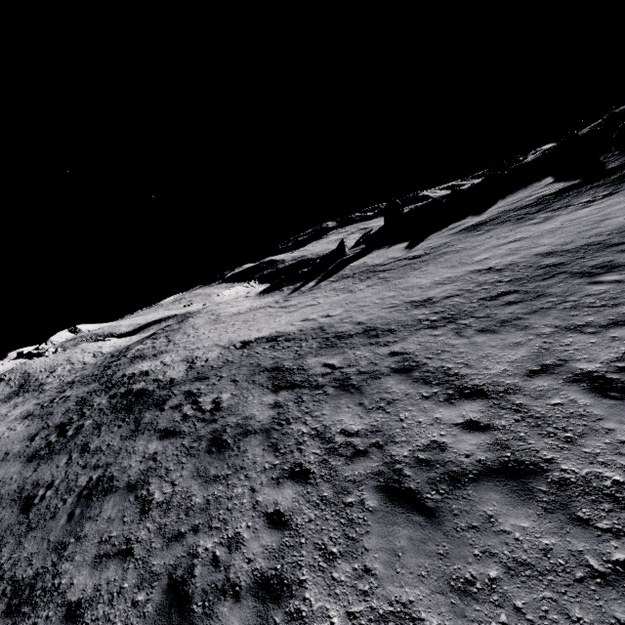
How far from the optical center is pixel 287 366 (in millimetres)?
12391

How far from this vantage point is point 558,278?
10.3 m

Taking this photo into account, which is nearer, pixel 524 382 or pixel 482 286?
pixel 524 382

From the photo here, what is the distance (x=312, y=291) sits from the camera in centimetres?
2833

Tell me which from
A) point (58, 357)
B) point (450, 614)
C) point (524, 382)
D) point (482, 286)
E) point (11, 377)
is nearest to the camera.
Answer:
point (450, 614)

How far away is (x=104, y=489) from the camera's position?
29.6 feet

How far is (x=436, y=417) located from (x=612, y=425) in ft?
8.95

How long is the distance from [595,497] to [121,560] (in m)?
8.46

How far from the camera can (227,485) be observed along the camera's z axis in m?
7.30

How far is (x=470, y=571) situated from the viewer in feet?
12.8

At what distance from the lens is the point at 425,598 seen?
3.87 m

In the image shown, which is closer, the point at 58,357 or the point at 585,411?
the point at 585,411

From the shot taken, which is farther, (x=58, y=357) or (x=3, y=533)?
(x=58, y=357)

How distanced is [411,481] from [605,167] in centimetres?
3024

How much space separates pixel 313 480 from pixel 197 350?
1569 centimetres

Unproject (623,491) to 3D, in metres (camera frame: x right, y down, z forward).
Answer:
(3.93, 2.26, 3.95)

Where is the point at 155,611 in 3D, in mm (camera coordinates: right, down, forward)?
(-2600, 4965, 5184)

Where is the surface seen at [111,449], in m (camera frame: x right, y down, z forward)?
(-7.14, 4.88, 11.12)

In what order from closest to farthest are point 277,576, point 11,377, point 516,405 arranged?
point 277,576 < point 516,405 < point 11,377

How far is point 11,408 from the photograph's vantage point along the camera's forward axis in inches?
1012

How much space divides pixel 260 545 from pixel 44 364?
4477cm

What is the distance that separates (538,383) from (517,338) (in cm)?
208

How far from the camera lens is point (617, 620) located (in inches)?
120
